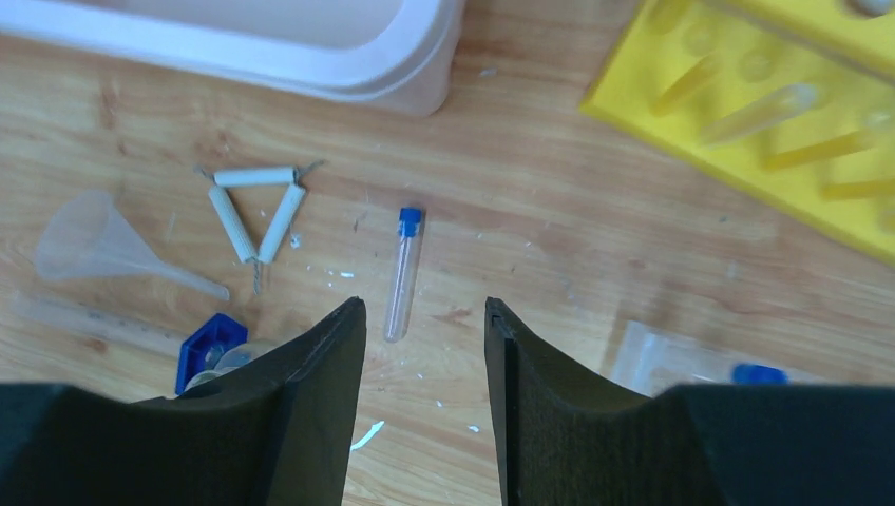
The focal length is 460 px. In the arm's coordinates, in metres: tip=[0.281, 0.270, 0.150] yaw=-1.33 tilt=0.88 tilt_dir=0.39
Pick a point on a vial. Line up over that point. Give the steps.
Vial: pixel (398, 274)
Spot straight below the gripper: (471, 282)
Gap right in the picture: about -0.046 m
Gap up in the picture: about 0.004 m
Picture right, in the arm's axes = (cos(yaw), sin(yaw)) = (cos(-1.33), sin(-1.33)) = (0.238, -0.971)
Picture up, in the arm's axes = (-sin(yaw), cos(yaw)) = (0.971, 0.238)
Move = gap right * picture right + gap up * picture up = -0.046 * (0.238, -0.971) + 0.004 * (0.971, 0.238) = (-0.007, 0.046) m
New position = tip + move = (0.281, 0.270) + (-0.007, 0.046) = (0.274, 0.316) m
Distance to move = sqrt((-0.007)^2 + 0.046^2) = 0.047 m
Already lined up (within 0.02 m)? 0.047 >= 0.02, so no
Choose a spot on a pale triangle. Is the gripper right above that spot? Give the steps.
Pale triangle: pixel (255, 211)
Spot straight below the gripper: (471, 282)
Gap right in the picture: about -0.143 m
Gap up in the picture: about 0.045 m
Picture right, in the arm's axes = (cos(yaw), sin(yaw)) = (cos(-1.33), sin(-1.33)) = (0.238, -0.971)
Picture up, in the arm's axes = (-sin(yaw), cos(yaw)) = (0.971, 0.238)
Move = gap right * picture right + gap up * picture up = -0.143 * (0.238, -0.971) + 0.045 * (0.971, 0.238) = (0.010, 0.150) m
New position = tip + move = (0.281, 0.270) + (0.010, 0.150) = (0.291, 0.420) m
Distance to move = sqrt(0.010^2 + 0.150^2) = 0.150 m
Lined up (within 0.02 m)? 0.150 >= 0.02, so no
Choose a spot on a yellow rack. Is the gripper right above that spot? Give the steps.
Yellow rack: pixel (738, 116)
Spot straight below the gripper: (471, 282)
Gap right in the picture: about 0.126 m
Gap up in the picture: about 0.079 m
Picture right, in the arm's axes = (cos(yaw), sin(yaw)) = (cos(-1.33), sin(-1.33)) = (0.238, -0.971)
Picture up, in the arm's axes = (-sin(yaw), cos(yaw)) = (0.971, 0.238)
Move = gap right * picture right + gap up * picture up = 0.126 * (0.238, -0.971) + 0.079 * (0.971, 0.238) = (0.107, -0.104) m
New position = tip + move = (0.281, 0.270) + (0.107, -0.104) = (0.388, 0.166) m
Distance to move = sqrt(0.107^2 + (-0.104)^2) = 0.149 m
Lined up (within 0.02 m)? 0.149 >= 0.02, so no
